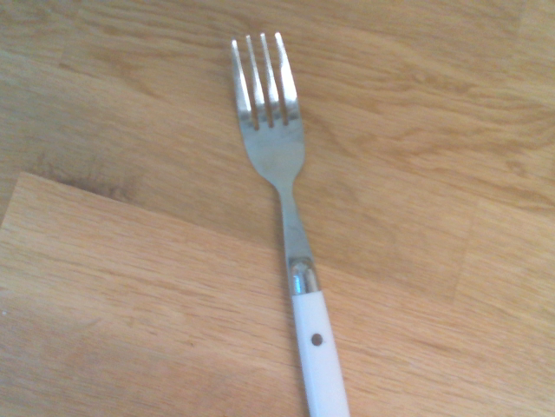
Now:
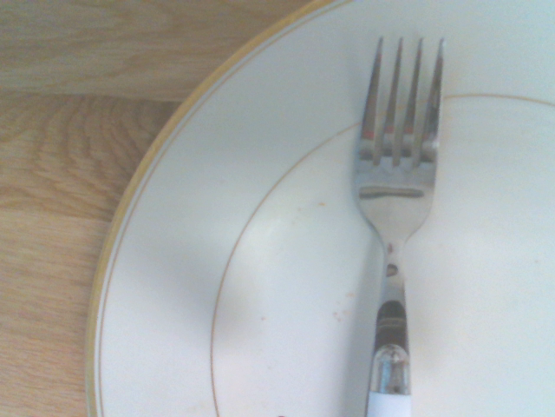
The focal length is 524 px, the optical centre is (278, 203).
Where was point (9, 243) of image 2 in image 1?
[528, 245]
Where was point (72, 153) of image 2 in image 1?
out of view
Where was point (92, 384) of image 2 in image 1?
out of view
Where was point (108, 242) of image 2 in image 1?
out of view
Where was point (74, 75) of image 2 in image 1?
out of view
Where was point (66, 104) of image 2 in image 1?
out of view
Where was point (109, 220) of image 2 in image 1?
out of view
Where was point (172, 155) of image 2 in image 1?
out of view
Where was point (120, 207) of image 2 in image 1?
out of view
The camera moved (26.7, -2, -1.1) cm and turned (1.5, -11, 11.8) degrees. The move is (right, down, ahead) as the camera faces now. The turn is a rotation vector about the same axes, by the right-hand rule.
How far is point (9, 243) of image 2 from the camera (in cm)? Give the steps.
In image 1: (528, 245)
Lens distortion: small
Corrected for the turn = (528, 245) rotated by (-1.5, 11, -11.8) degrees = (671, 195)
Shift in x = 671 − 9 = 662 px
Pixels from centre = 671 − 278 = 393 px
Depth = (focal length × move right − pixels from centre × move ahead) / shift = (524 × 26.7 − 393 × (-1.1)) / 662 = (13990.8 − (-432.3)) / 662 = 14423.1 / 662 = 21.8 cm
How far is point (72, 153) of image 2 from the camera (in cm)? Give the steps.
In image 1: out of view, so can't triangulate
Estimated depth ≈ 21.9 cm
